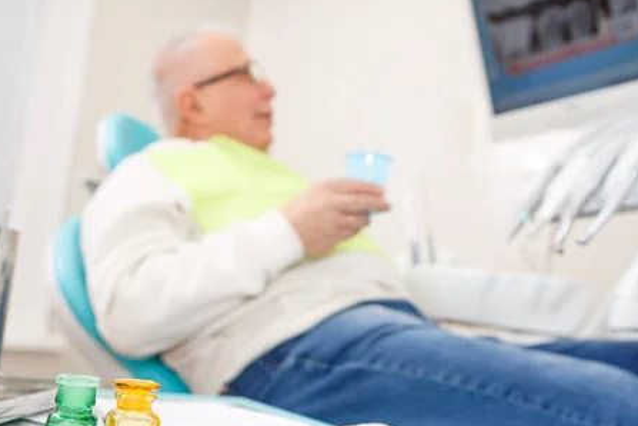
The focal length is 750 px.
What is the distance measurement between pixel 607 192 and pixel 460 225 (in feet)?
3.75

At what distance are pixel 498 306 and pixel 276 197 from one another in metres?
0.52

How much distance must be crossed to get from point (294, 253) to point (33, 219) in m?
1.28

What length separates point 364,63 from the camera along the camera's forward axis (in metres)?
2.47

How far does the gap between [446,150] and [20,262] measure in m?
1.24

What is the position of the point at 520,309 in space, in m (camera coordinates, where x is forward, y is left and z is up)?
(1.47, -0.39, -0.19)

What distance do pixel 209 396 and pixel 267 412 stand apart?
0.16m

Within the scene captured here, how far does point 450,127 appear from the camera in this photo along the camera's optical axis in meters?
2.18

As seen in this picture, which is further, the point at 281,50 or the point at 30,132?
the point at 281,50

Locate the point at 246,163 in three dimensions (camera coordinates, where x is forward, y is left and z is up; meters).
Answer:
(1.33, 0.13, 0.09)

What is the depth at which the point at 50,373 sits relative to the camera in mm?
2021

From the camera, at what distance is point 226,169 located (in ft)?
4.06

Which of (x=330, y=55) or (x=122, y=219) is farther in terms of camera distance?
(x=330, y=55)

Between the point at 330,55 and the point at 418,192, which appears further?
the point at 330,55

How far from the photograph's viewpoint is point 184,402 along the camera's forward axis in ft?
2.69

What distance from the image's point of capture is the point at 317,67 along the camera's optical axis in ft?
8.56

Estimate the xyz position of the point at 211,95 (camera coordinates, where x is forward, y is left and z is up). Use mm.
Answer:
(1456, 209, 229)

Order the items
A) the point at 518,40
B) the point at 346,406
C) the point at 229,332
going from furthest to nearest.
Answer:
the point at 518,40, the point at 229,332, the point at 346,406

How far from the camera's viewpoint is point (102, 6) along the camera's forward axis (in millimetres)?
2257

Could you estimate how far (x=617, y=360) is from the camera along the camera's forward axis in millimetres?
996

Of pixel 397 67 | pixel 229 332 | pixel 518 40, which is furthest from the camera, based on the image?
pixel 397 67

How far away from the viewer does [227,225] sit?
1.14 metres

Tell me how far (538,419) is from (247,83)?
93 centimetres
